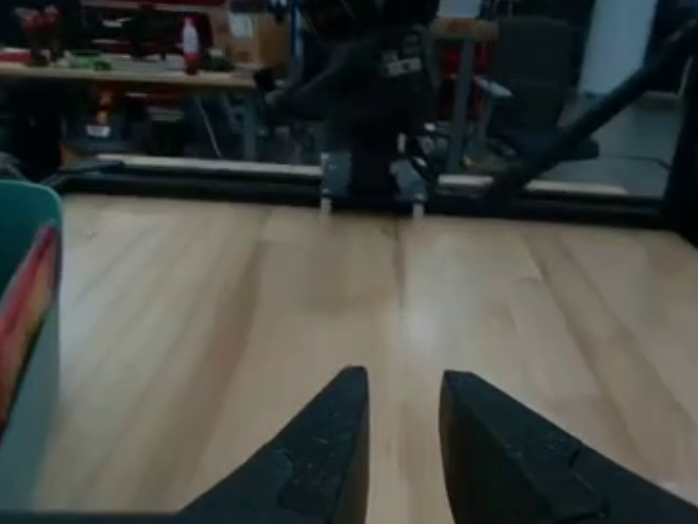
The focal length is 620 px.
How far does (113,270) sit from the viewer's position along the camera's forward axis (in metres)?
0.557

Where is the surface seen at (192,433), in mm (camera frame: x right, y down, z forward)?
(-90, 99, 353)

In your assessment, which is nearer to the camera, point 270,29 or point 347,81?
point 347,81

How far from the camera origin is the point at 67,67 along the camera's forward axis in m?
3.279

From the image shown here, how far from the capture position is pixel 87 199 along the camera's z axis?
74.3cm

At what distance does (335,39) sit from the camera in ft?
1.812

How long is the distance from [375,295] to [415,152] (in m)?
0.272

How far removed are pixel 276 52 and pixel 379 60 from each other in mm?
3051

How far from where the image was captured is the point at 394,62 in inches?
20.51

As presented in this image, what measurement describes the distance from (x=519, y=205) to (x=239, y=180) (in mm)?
346

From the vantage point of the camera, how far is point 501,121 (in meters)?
3.728

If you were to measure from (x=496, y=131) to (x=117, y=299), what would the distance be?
350.1 centimetres

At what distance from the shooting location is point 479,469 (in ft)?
0.265

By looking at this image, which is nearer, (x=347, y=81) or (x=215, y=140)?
(x=347, y=81)

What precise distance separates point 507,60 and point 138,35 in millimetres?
2124

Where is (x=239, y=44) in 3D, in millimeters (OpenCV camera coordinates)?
(-587, -1164, 3393)

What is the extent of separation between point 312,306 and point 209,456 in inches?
7.53

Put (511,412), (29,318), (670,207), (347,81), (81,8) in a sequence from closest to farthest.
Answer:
(511,412) < (29,318) < (347,81) < (670,207) < (81,8)

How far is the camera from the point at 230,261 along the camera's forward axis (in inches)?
23.16

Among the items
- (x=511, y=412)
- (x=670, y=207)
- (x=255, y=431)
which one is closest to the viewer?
(x=511, y=412)

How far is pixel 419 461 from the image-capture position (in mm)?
339

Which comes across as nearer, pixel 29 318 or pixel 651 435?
pixel 29 318

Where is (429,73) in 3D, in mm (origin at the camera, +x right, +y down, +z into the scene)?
(66, -154, 517)
